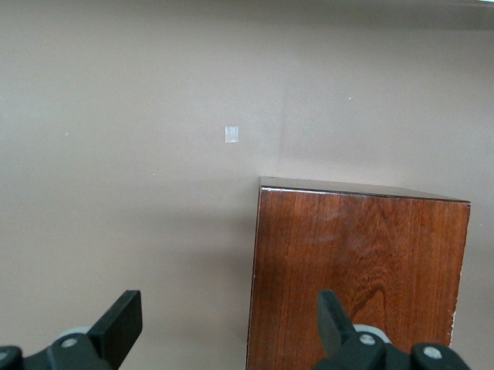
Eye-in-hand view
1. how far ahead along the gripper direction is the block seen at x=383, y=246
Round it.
roughly 20 cm
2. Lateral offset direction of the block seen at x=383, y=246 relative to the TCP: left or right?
right
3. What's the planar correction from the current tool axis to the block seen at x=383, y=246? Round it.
right: 17 cm; down: 3 cm
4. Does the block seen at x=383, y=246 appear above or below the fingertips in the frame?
above
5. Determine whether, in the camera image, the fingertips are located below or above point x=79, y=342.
above
